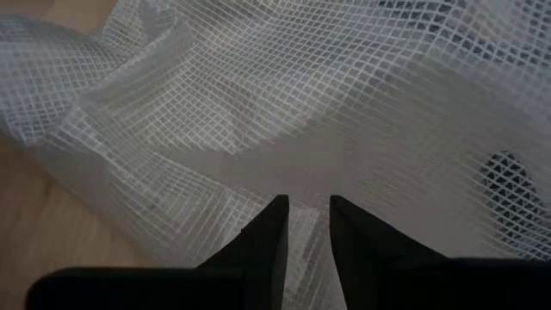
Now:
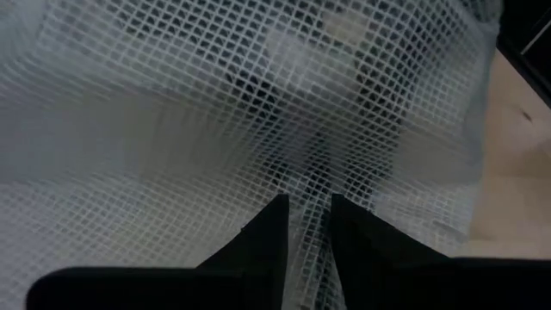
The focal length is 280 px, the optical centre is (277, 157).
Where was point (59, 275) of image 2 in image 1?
on the gripper
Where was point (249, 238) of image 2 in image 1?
on the gripper
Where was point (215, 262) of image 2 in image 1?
on the gripper
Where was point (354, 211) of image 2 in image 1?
on the gripper
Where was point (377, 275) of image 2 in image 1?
on the gripper
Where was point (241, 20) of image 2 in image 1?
out of view
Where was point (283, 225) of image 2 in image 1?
on the gripper
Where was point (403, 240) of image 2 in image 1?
on the gripper
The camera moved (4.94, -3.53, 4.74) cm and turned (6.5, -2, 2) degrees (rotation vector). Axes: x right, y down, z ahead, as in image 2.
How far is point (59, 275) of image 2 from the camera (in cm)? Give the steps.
Same point in image 1: it moves with the camera, so can't triangulate
Depth by eye ≈ 3.4 cm
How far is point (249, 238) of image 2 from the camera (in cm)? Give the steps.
Same point in image 1: it moves with the camera, so can't triangulate
Depth by eye ≈ 6.8 cm
